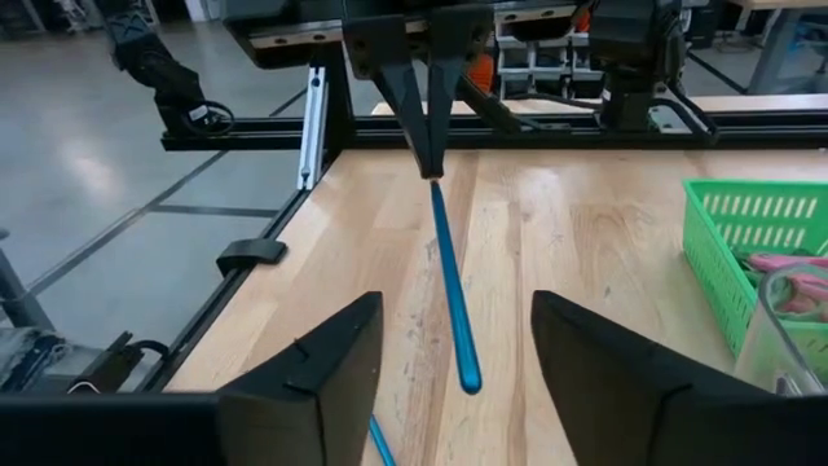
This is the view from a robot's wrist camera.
Left or right of the claw is the basket at [752, 215]?
A: right B: left
A: right
How far from the camera would you say the basket at [752, 215] is?
A: 32.2 cm B: 22.1 cm
A: 32.2 cm
